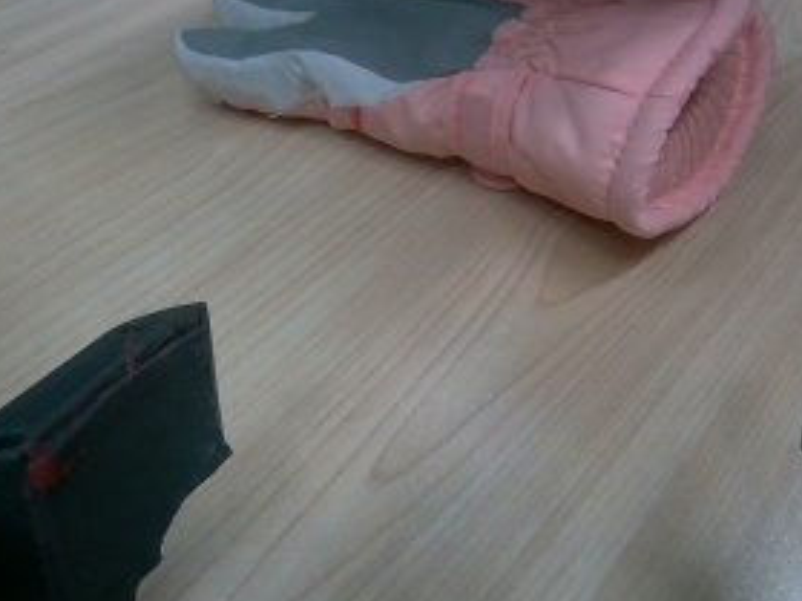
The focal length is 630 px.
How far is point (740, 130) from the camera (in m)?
0.171
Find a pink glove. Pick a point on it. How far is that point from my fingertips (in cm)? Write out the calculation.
Where the fingertips would meet: at (507, 352), depth ≈ 11.4 cm
Pink glove: at (570, 79), depth ≈ 15.6 cm
Ahead = object depth − fingertip depth = 15.6 − 11.4 = 4.2 cm
Right of the fingertips ≈ 2.0 cm
Down from the fingertips ≈ -6.6 cm
Total distance = √(ahead² + right² + down²) = √(4.2² + 2.0² + (-6.6)²) = 8.1 cm
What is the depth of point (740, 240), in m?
0.166
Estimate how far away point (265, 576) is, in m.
0.118
